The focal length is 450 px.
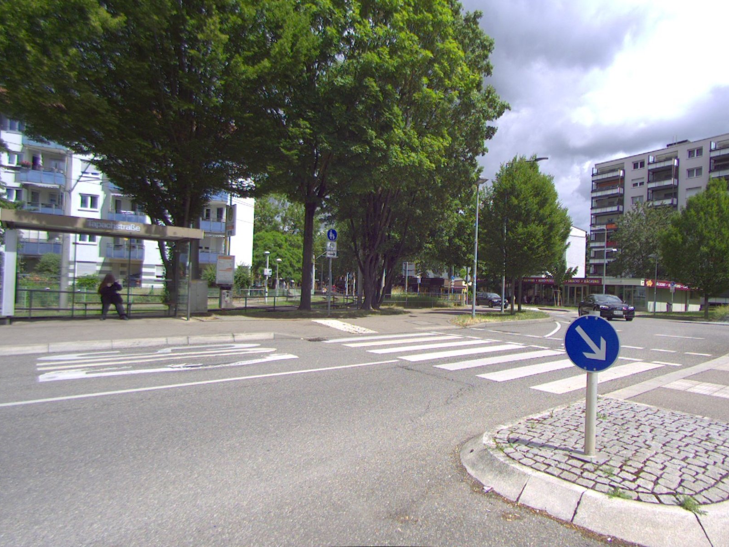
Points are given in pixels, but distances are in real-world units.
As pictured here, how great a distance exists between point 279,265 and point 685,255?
3887 centimetres

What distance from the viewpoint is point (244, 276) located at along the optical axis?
1629 inches

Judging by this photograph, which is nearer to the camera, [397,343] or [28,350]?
[28,350]

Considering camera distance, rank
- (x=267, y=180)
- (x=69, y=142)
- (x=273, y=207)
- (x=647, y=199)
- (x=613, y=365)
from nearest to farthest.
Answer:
(x=613, y=365)
(x=69, y=142)
(x=267, y=180)
(x=273, y=207)
(x=647, y=199)

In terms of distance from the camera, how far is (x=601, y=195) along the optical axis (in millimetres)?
74246

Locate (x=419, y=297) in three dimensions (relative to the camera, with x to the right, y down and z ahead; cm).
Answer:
(423, 179, 3409)

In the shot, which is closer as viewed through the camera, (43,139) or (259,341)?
(259,341)

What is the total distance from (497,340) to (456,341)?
125 centimetres

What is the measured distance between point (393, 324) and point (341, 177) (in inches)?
231

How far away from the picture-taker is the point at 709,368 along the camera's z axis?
7.42 m

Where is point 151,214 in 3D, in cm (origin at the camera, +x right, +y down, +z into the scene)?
(-640, -171, 1385)

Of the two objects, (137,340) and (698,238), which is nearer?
(137,340)

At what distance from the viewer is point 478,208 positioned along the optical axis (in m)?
20.3

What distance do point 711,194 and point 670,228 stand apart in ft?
13.1

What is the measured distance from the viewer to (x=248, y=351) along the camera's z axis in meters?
8.62

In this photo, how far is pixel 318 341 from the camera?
10300 millimetres

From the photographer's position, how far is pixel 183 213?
1424 cm

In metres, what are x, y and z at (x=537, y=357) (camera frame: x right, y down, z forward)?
(3.45, 1.60, 8.77)

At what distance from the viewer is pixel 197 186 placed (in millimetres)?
13768

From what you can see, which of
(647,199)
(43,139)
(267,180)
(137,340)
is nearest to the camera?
(137,340)

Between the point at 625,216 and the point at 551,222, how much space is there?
52567mm

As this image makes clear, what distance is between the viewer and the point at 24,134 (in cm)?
1141

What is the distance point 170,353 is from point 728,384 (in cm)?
908
